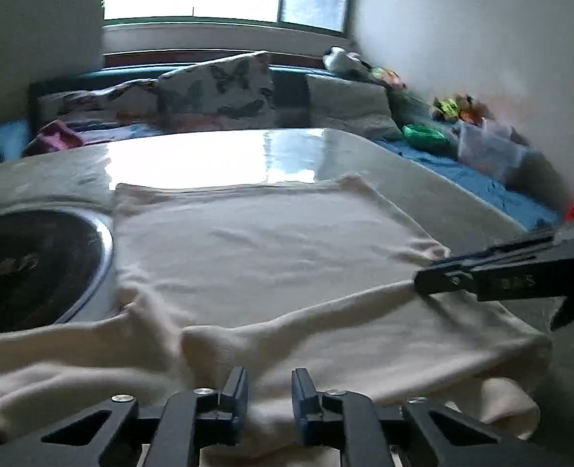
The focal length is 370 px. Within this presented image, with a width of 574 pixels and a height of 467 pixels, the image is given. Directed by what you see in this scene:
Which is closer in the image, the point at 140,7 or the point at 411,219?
the point at 411,219

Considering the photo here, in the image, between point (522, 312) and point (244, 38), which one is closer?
point (522, 312)

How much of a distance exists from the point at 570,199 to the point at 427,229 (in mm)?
1863

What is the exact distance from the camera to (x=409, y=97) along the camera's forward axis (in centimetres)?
238.1

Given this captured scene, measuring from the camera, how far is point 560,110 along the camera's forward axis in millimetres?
1538

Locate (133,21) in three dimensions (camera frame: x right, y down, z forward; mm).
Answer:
(-1037, -1547, 2134)

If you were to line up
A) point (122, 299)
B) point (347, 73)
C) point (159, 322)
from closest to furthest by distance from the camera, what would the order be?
point (159, 322)
point (122, 299)
point (347, 73)

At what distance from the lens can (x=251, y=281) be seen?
0.252 metres

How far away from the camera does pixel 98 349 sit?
0.173 meters

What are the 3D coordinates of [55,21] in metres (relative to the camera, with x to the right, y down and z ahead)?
(-1.126, -1.134, 1.361)

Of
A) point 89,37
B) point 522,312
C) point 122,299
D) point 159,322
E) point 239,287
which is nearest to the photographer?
point 159,322

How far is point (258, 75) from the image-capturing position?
188.0 cm

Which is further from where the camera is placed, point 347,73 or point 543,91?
point 347,73

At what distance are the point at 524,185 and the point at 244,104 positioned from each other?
64.21 inches

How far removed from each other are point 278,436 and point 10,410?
0.396ft

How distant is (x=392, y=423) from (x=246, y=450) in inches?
3.07

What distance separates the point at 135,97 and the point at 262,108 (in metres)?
0.678

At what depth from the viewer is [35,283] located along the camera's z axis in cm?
23.2

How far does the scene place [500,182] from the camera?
1.769 m

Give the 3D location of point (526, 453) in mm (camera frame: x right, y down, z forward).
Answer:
(55, 46, 59)

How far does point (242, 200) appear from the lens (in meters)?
0.378

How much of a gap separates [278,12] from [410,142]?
155.6 centimetres

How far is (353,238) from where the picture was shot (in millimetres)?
328
